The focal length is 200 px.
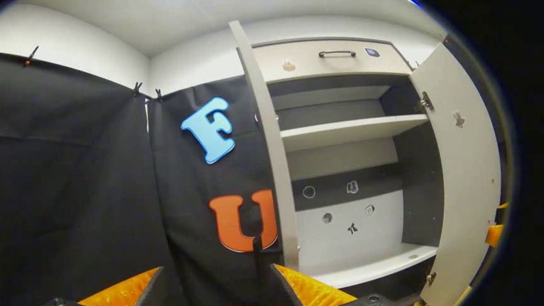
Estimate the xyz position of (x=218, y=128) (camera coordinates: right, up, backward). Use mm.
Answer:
(-133, 75, -500)

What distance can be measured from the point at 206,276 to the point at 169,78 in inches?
40.95

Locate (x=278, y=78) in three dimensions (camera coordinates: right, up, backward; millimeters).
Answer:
(19, 145, -323)

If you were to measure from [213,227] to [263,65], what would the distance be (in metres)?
0.421

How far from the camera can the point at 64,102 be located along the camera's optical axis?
0.855 ft

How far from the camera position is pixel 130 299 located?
0.055m

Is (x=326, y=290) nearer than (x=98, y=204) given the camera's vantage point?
Yes

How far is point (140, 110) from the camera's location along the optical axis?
0.453 m

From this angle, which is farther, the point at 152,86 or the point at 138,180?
the point at 152,86

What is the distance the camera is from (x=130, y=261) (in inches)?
11.67

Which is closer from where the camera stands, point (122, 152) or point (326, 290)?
point (326, 290)

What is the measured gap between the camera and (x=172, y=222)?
1.421ft

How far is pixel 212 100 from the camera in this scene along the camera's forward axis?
52.1 cm

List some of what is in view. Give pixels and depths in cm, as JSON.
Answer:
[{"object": "shoe cabinet", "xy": [353, 161], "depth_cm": 33.2}]

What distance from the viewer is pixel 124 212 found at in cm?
33.7

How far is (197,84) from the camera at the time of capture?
539 mm

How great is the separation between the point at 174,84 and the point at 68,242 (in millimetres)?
920

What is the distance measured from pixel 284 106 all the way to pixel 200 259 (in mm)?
445
